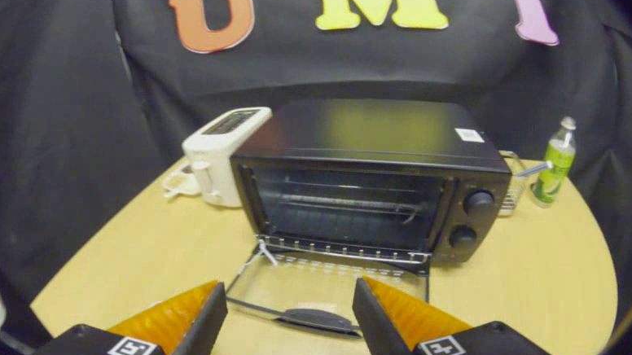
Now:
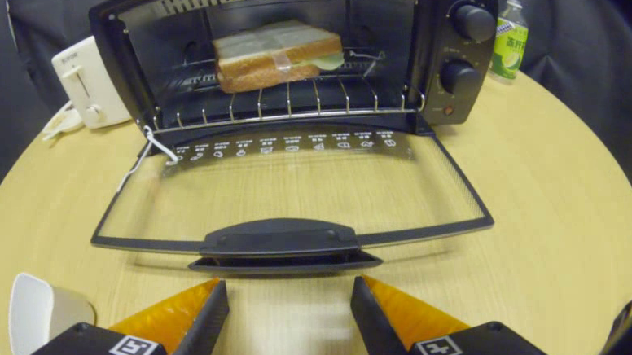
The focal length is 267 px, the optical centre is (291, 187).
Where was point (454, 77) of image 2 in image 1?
[457, 241]
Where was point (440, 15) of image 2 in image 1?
[456, 201]
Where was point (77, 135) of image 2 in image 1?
[195, 201]
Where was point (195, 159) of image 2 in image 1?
[285, 263]
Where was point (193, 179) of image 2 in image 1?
[281, 271]
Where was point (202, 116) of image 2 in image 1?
[296, 233]
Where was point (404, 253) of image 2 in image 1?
hidden
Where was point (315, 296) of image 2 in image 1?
[327, 350]
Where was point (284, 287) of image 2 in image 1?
[314, 342]
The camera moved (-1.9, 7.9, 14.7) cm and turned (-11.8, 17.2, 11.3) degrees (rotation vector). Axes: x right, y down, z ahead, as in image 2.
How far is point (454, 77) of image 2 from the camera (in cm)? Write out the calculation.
Same point in image 1: (457, 241)
Lens distortion: too large to triangulate
Depth ≈ 16.2 cm
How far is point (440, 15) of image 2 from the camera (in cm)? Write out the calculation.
Same point in image 1: (456, 201)
Lens distortion: too large to triangulate
Depth ≈ 12.7 cm
